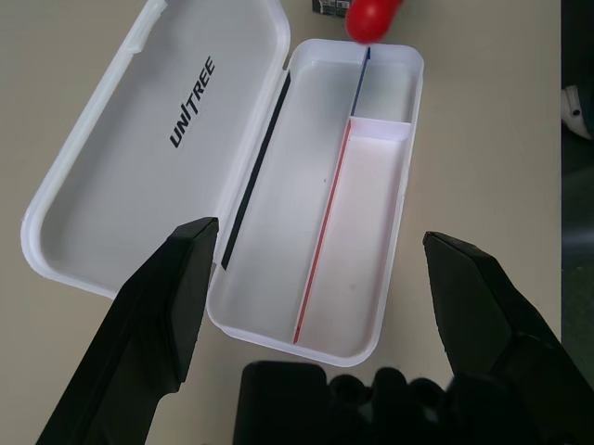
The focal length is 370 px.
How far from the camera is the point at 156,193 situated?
16.4 centimetres

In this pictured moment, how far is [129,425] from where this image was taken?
2.83 inches

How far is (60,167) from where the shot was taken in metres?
0.13

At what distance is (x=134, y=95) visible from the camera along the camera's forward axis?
0.498 feet

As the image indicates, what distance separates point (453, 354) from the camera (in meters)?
0.10

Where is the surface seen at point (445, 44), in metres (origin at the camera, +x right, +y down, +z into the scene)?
(0.100, -0.120, 0.245)

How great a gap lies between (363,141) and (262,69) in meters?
0.08

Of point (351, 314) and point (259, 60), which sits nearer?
point (351, 314)

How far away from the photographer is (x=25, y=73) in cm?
30.2

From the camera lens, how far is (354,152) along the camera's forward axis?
216mm

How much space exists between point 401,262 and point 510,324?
110 mm

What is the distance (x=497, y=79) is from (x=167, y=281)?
0.23 meters

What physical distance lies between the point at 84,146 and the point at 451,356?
140 mm

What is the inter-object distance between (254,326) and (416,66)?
18.7 centimetres

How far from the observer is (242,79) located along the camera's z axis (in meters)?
0.21

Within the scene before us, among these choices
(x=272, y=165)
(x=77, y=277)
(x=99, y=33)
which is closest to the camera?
(x=77, y=277)

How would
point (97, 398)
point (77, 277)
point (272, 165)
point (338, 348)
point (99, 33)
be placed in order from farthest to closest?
point (99, 33) > point (272, 165) > point (338, 348) > point (77, 277) > point (97, 398)

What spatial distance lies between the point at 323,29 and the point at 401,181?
0.14 m

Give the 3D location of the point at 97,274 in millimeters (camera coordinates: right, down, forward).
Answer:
(-76, 20, 140)

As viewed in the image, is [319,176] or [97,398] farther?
[319,176]

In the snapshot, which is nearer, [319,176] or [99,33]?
[319,176]

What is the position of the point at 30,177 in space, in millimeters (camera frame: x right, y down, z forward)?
(-183, -32, 251)

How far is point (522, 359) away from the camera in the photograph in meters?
0.08
